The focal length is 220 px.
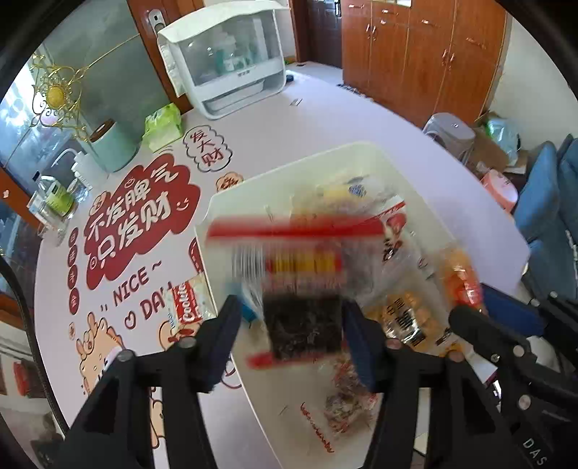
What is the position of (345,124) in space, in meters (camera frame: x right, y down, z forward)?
(0.123, -0.254, 0.409)

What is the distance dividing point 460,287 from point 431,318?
116mm

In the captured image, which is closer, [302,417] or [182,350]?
[182,350]

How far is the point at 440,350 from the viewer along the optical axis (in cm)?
16.8

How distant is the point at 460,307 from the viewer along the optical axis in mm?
85

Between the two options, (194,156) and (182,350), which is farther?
(194,156)

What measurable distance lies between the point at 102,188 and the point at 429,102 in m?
1.981

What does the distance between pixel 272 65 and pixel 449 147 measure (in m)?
1.050

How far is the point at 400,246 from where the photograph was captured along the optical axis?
0.716ft

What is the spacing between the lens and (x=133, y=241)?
341 mm

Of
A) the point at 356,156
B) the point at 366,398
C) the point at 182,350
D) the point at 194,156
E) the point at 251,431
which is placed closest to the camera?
the point at 182,350

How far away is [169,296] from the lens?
0.892ft

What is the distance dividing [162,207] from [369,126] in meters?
0.450

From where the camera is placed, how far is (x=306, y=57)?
229.7 cm

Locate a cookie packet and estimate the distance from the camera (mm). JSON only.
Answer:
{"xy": [187, 299], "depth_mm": 265}

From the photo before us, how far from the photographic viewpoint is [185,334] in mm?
260

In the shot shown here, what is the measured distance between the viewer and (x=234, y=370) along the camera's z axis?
23.3cm

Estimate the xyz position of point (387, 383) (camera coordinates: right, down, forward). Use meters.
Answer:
(0.035, 0.049, 0.062)
